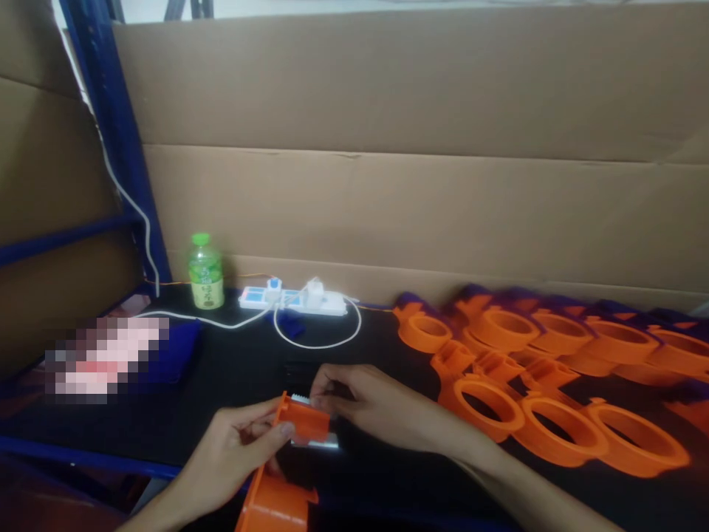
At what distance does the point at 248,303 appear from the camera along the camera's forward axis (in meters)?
0.46

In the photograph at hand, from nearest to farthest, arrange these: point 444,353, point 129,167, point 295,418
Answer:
point 295,418
point 129,167
point 444,353

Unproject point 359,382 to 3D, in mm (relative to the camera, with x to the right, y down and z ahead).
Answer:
(2, 146, 241)

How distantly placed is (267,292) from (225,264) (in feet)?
0.42

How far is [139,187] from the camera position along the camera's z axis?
331 millimetres

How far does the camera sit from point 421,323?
0.49 metres

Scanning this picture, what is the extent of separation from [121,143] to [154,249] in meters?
0.26

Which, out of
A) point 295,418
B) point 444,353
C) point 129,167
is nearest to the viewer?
point 295,418

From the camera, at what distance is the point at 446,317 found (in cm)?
60.9

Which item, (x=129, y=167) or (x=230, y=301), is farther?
(x=230, y=301)

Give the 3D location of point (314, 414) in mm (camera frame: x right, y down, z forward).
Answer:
(-44, 210, 256)

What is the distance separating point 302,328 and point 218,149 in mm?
450

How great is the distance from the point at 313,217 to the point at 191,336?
355 mm

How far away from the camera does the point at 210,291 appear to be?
0.41m

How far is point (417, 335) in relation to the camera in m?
0.48

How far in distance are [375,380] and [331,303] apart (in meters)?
0.29

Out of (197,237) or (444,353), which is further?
(444,353)

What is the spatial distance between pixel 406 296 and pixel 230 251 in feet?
1.33

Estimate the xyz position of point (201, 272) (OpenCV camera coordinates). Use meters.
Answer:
(-0.273, 0.017, 0.371)

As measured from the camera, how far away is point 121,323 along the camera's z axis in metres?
0.42

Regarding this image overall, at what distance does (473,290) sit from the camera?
56.8 cm

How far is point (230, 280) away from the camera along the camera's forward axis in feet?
1.62

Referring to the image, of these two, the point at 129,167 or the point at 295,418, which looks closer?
the point at 295,418
